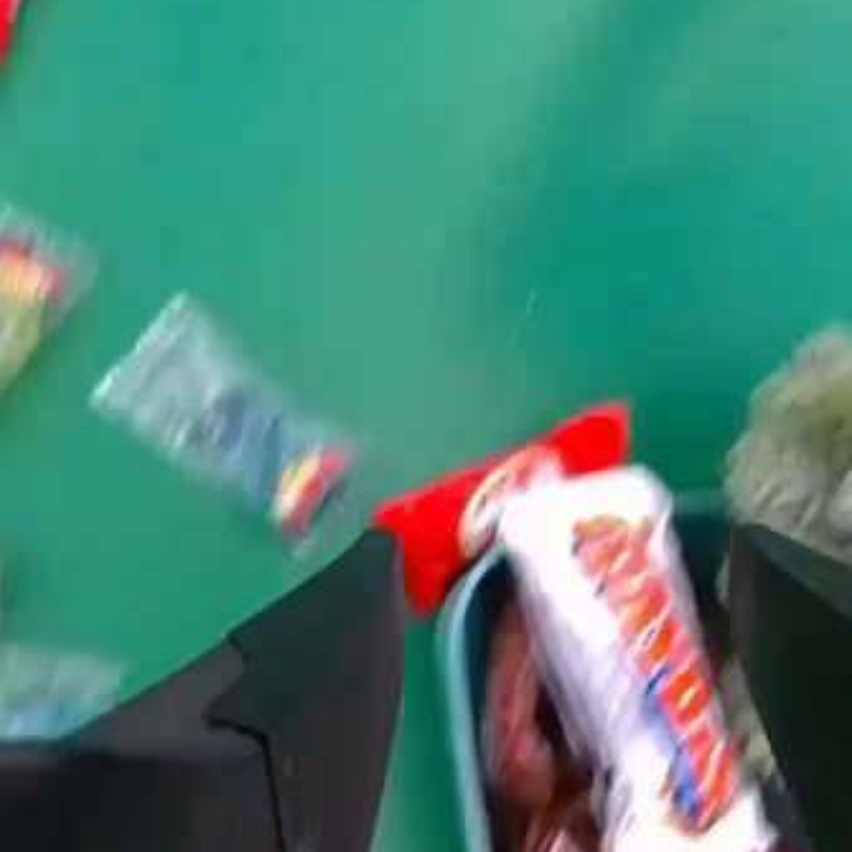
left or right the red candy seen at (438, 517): left
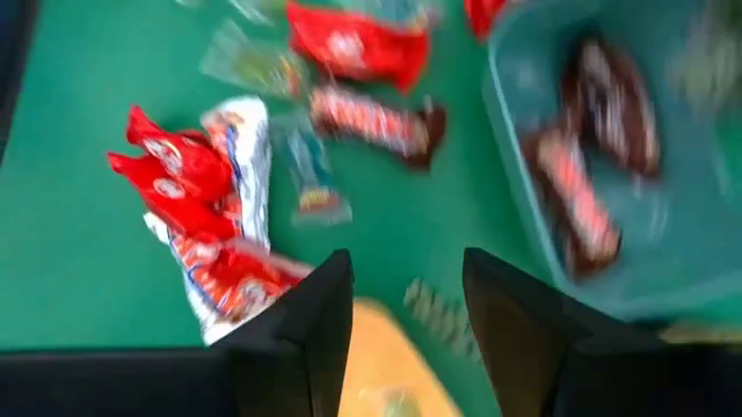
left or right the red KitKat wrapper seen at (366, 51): left
